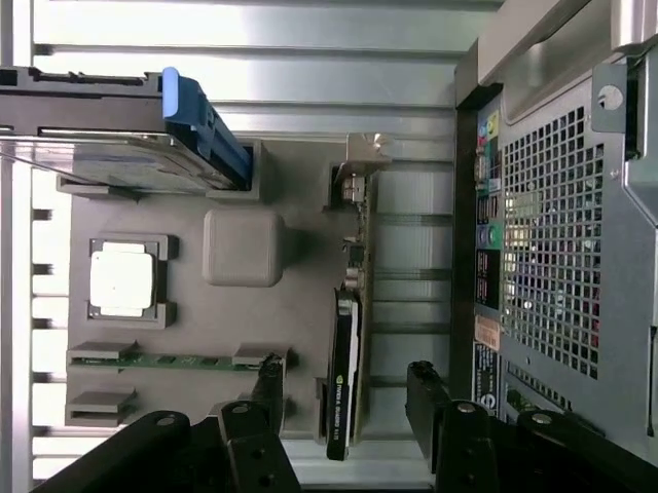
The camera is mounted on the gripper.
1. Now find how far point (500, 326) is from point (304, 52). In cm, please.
23.1 cm
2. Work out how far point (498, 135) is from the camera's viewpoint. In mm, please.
247 mm
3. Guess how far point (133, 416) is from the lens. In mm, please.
288 mm
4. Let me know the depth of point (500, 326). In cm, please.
24.0 cm
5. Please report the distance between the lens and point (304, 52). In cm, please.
29.4 cm
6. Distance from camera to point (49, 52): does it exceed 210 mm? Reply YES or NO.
YES
